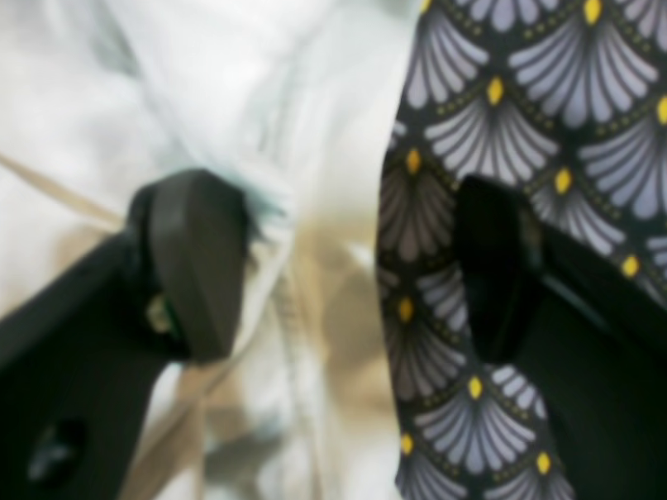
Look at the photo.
**Question:** Give me the range from the camera to the spot at [164, 323]. No need to be exact.
**Answer:** 9 centimeters or so.

**Question:** What distance separates the spot at [238, 142] from the camera? No need to be exact.
**Answer:** I'd say 10 centimeters.

**Question:** At which pixel can you see any cloth, and how far away, in cm? Answer "n/a" if you can't see it.
**Answer:** [26, 104], 10 centimeters

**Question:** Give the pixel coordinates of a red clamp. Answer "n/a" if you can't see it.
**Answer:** n/a

